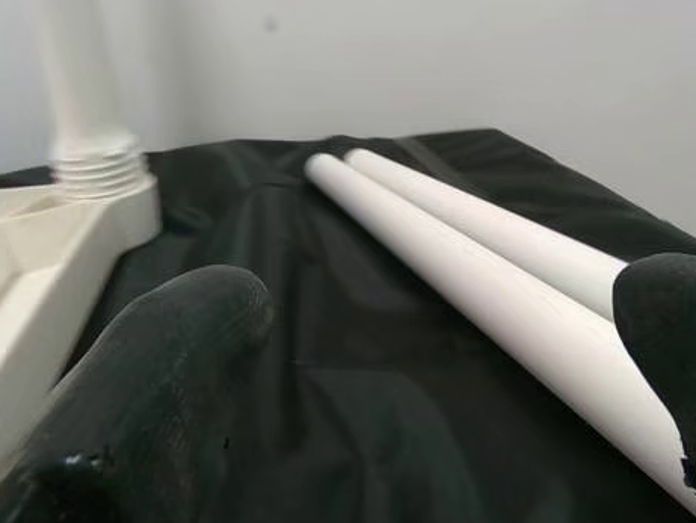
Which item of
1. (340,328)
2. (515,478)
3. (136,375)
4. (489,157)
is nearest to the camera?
(136,375)

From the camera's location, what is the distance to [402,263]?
345 mm

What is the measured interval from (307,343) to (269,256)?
85mm

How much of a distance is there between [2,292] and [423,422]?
0.727 feet

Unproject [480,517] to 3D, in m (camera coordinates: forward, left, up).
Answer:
(0.183, -0.040, -0.076)

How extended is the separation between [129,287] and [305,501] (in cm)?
17.6

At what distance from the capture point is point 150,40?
48.3 centimetres

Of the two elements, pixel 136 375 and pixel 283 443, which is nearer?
pixel 136 375

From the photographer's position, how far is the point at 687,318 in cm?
7.8

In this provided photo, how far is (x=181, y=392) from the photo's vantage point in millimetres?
71

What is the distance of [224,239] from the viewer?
35.9cm

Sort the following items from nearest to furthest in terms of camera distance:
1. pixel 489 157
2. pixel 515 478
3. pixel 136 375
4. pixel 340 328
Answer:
pixel 136 375
pixel 515 478
pixel 340 328
pixel 489 157

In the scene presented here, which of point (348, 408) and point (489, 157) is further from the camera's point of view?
point (489, 157)

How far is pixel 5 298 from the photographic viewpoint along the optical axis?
0.312 metres

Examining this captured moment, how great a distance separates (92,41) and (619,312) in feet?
1.110

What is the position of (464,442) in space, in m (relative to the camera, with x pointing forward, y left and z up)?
(0.212, -0.040, -0.062)

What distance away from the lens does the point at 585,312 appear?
23.0cm

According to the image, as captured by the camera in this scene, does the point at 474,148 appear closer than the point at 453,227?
No

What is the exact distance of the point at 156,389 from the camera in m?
0.068

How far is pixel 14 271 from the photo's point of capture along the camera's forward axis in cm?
32.2

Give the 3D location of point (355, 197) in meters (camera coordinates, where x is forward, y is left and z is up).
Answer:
(0.374, -0.005, 0.040)
